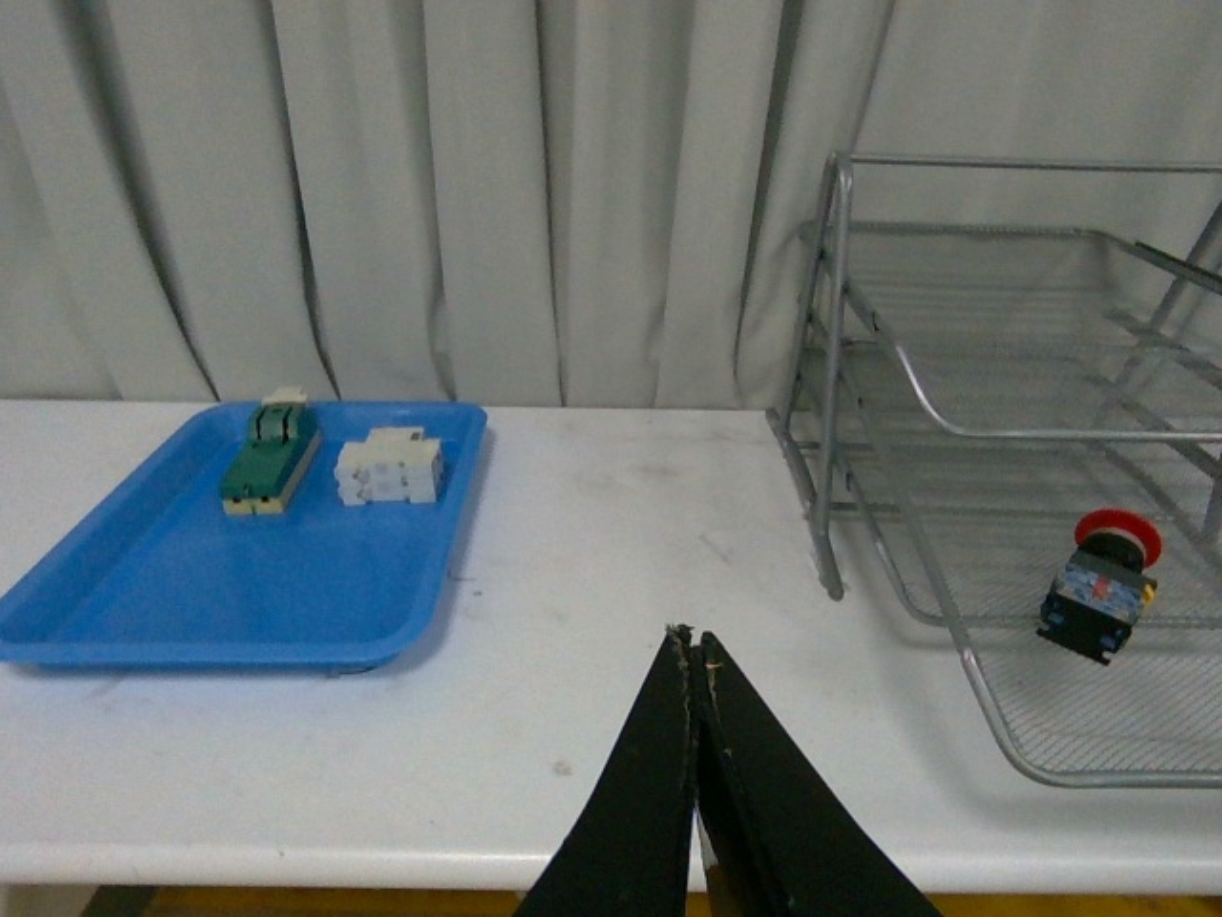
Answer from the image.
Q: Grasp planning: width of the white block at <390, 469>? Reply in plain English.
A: That'd be about 81 millimetres.
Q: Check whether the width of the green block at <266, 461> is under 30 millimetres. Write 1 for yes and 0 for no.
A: 0
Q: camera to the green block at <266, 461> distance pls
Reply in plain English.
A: Around 609 millimetres.
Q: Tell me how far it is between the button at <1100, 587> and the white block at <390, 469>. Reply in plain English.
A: It's about 472 millimetres.
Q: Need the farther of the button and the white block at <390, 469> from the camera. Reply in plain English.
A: The white block sits farther back.
